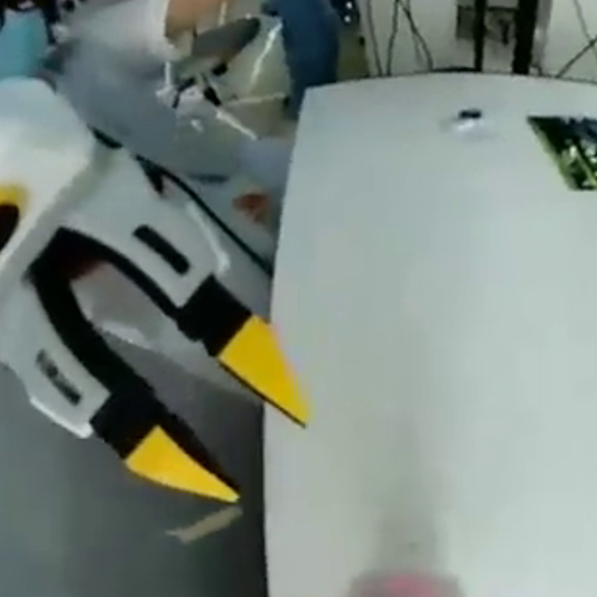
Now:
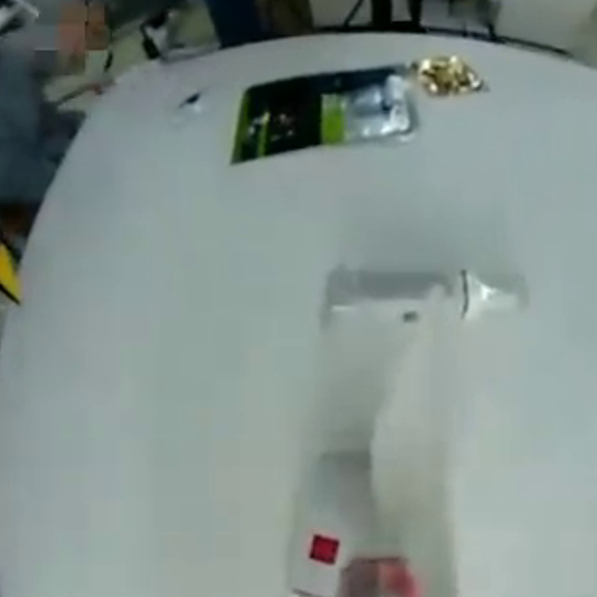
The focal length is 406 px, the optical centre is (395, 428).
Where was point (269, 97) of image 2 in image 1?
[558, 131]
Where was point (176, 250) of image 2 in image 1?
[567, 265]
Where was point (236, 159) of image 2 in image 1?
[573, 186]
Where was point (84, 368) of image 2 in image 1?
[487, 385]
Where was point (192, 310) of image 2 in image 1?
out of view
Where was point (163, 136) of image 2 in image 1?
[460, 144]
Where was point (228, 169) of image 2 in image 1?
[570, 195]
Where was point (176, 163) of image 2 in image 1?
[505, 175]
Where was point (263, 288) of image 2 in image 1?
out of view
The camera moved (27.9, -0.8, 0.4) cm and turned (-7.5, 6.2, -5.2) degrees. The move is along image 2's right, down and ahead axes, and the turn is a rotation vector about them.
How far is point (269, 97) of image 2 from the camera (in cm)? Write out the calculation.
Match in image 1: (558, 131)
Lens distortion: too large to triangulate
Depth by eye ≈ 27.2 cm
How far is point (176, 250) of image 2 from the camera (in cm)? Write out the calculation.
Match in image 1: (567, 265)
Lens distortion: too large to triangulate
Depth by eye ≈ 25.6 cm
